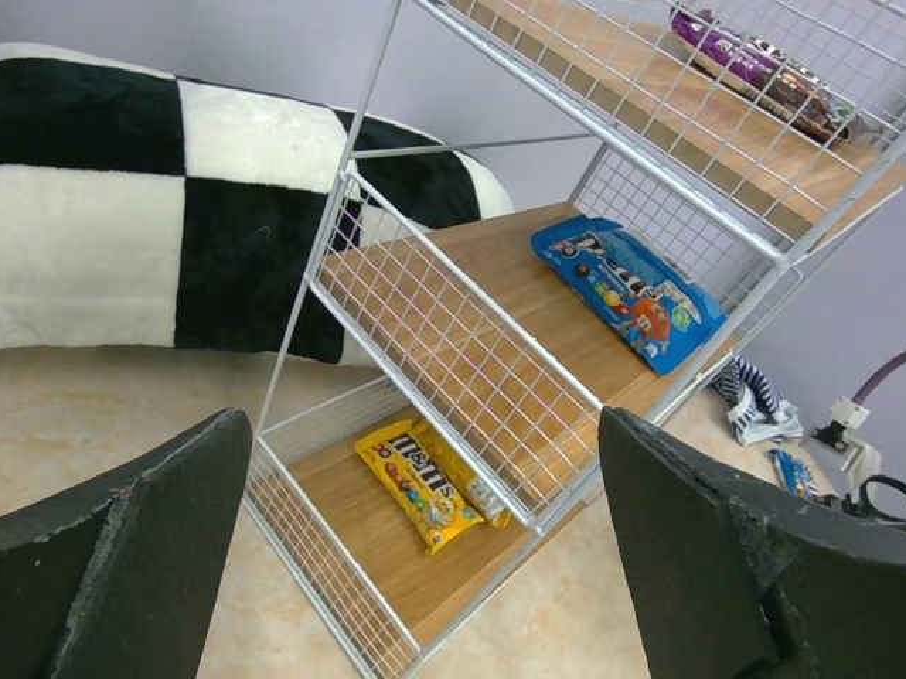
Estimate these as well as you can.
Quick one: fingertip distance to the blue bag at (653, 304)? The gap between the jaw tips and the blue bag at (653, 304) is about 12.9 inches.
I want to know the distance between the gripper fingertips and the purple bag at (799, 99). The Euclidean distance from the gripper fingertips to the purple bag at (799, 99) is 11.7 inches.
